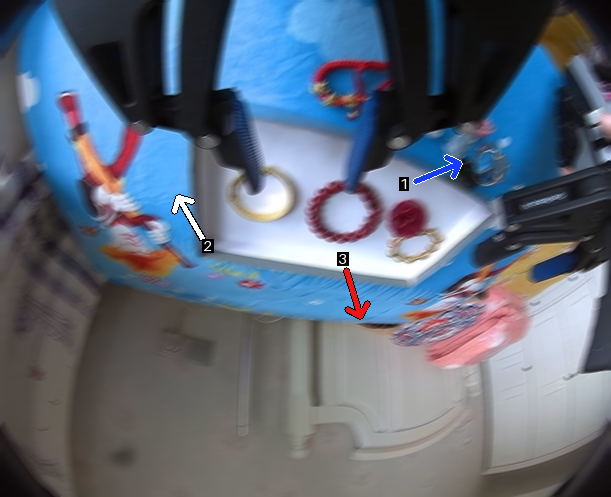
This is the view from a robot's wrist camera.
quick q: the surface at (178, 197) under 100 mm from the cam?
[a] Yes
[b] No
[b]
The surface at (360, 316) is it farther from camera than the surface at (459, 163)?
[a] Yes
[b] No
[a]
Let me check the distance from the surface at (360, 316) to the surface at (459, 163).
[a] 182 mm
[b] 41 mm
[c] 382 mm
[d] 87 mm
[c]
